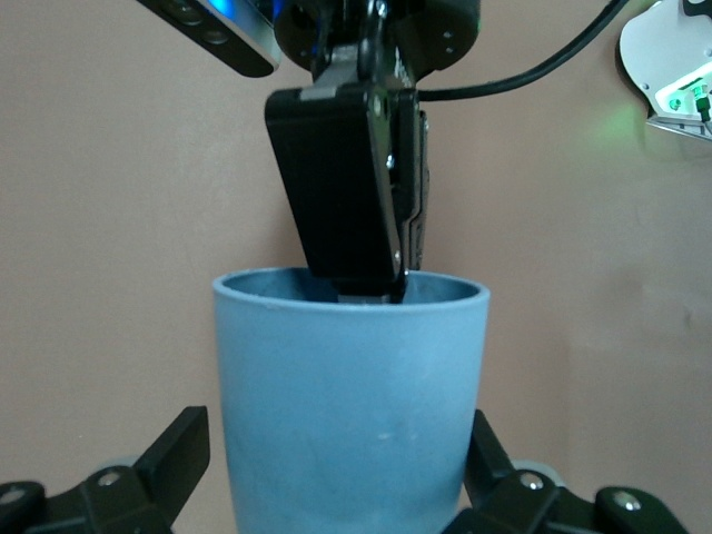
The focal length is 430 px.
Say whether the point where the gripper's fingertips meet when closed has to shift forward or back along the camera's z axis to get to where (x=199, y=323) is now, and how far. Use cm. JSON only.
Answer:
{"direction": "forward", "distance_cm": 23.8}

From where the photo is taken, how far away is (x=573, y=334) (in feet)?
1.668

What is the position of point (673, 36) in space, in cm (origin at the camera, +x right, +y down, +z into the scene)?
(42.3, -31.8, 57.8)

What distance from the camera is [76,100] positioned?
1.342ft

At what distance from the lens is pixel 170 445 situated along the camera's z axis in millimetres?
122

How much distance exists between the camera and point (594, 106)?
23.20 inches

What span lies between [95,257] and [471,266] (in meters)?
0.380

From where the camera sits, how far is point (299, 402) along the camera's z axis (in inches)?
4.28

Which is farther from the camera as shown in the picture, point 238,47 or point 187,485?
point 238,47

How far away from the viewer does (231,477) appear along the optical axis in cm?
13.1

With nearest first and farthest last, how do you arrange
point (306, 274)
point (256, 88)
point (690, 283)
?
1. point (306, 274)
2. point (256, 88)
3. point (690, 283)

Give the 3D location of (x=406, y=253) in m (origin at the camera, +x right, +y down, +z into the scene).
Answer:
(0.018, -0.007, 0.167)

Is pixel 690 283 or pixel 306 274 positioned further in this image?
pixel 690 283

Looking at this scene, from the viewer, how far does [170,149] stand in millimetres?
425

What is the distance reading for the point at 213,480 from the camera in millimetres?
380

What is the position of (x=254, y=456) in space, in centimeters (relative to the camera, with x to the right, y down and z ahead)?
(-2.9, 5.1, 11.8)

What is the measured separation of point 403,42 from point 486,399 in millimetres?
393

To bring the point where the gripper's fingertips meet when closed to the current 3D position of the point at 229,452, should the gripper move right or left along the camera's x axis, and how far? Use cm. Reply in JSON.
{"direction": "left", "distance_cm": 2.8}

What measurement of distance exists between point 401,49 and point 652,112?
0.608 metres

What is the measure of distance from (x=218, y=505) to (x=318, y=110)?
375 millimetres

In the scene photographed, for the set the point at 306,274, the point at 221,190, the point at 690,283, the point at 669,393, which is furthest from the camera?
the point at 690,283

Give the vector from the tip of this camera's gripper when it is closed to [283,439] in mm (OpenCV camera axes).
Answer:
(-10, -18, -52)

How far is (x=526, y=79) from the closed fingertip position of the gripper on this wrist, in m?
0.230

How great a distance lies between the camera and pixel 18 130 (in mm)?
391

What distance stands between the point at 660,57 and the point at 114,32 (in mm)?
678

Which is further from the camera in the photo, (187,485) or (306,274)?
(306,274)
